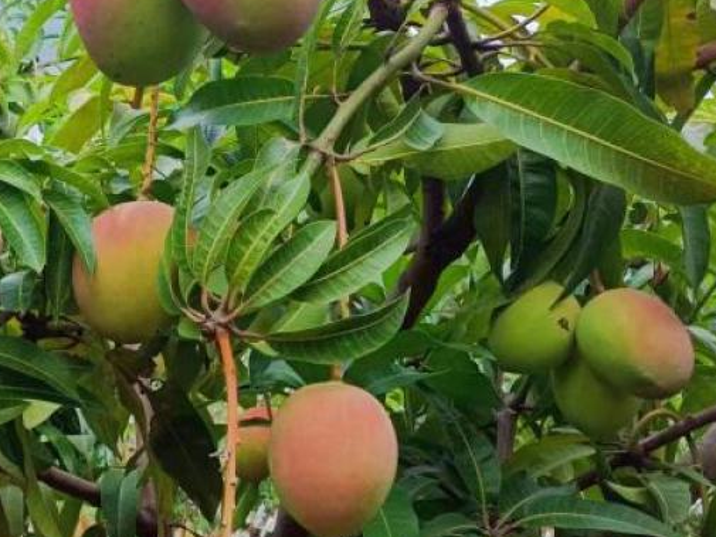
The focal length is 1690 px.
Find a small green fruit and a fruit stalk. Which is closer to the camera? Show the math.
Small green fruit: pixel (591, 401), depth ≈ 133.1 cm
Fruit stalk: pixel (227, 466), depth ≈ 93.8 cm
Depths: 93.8 < 133.1
Answer: fruit stalk
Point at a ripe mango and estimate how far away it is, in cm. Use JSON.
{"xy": [333, 458], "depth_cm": 102.7}
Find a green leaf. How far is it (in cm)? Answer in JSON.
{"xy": [599, 138], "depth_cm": 107.3}
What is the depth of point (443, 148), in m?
1.145
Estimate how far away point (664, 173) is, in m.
1.058
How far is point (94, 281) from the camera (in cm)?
114.8
